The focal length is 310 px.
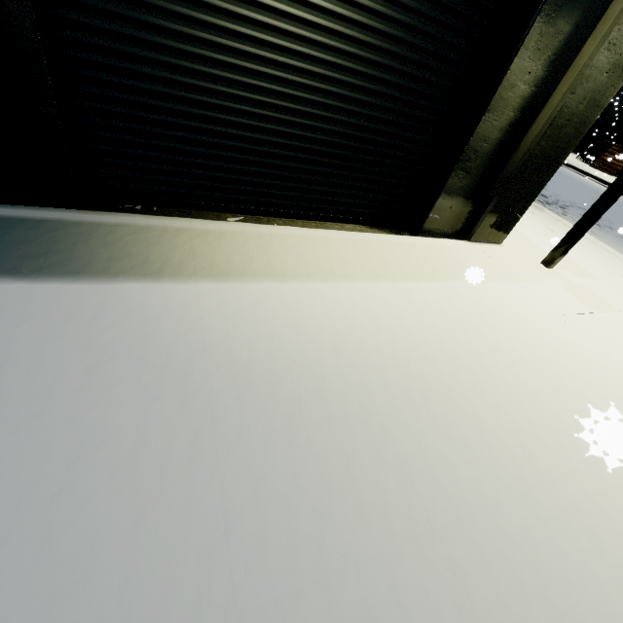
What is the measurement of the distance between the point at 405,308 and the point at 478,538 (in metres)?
2.28

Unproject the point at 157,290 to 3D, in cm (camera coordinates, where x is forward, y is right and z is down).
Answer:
(286, -142, -19)

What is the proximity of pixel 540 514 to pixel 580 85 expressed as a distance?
17.7 feet

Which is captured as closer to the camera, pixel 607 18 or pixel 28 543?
pixel 28 543

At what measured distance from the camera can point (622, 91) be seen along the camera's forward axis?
2791 cm

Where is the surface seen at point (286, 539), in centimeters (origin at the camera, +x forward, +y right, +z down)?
(176, -14, 129)

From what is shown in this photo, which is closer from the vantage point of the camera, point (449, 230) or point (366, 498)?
point (366, 498)

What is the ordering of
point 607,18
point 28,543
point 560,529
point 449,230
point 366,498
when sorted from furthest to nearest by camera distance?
1. point 449,230
2. point 607,18
3. point 560,529
4. point 366,498
5. point 28,543

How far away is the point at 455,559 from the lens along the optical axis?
190cm

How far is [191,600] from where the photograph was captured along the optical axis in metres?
1.49

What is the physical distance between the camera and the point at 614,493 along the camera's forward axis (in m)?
2.57

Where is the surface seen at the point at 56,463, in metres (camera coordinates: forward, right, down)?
(1.72, -1.41, 0.84)

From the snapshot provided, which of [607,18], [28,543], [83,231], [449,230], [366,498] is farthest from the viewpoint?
[449,230]

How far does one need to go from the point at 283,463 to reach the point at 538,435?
2.37 metres

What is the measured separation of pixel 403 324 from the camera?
11.4ft

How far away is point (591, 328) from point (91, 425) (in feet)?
20.1

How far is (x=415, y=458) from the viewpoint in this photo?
233cm

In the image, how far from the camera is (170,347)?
2465 mm

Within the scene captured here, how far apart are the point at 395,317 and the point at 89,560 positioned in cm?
308

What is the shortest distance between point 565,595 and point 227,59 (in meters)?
5.26

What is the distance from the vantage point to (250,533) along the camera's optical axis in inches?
68.4

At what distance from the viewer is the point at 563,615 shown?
1.83 meters

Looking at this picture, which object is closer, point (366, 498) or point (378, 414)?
point (366, 498)
